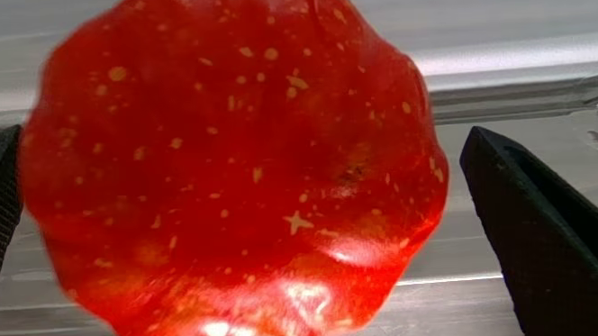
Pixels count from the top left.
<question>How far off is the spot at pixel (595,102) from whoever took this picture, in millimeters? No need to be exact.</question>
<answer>228 mm</answer>
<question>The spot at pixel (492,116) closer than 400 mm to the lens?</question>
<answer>Yes</answer>
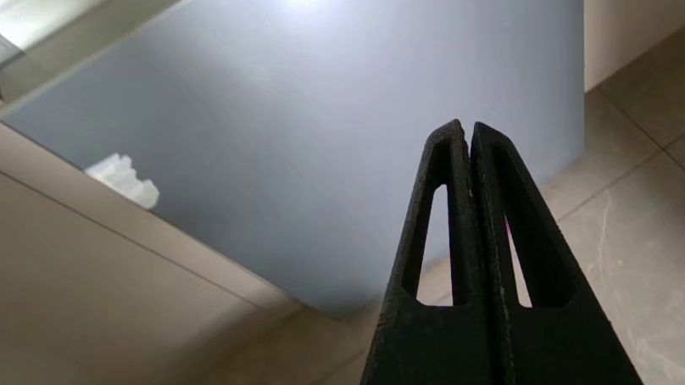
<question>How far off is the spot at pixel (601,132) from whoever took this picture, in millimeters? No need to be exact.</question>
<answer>1097 mm</answer>
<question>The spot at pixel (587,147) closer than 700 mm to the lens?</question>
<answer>No</answer>
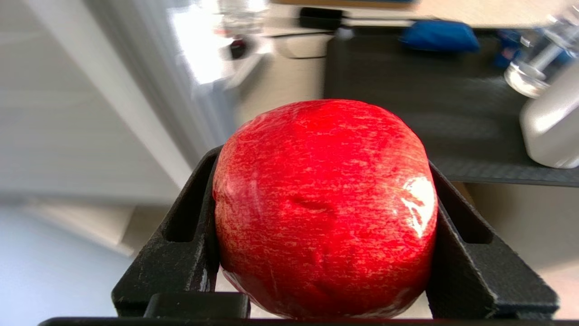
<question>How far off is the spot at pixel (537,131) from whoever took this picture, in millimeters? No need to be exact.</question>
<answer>368 mm</answer>
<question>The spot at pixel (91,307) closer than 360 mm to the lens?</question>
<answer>No</answer>
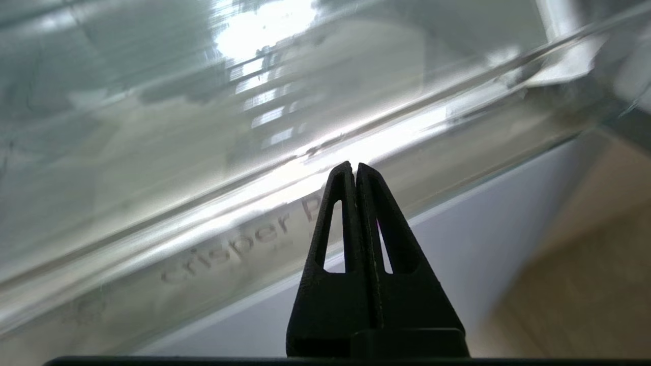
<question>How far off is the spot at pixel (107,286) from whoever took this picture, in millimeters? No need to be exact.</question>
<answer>225 mm</answer>
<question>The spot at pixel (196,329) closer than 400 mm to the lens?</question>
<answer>Yes</answer>
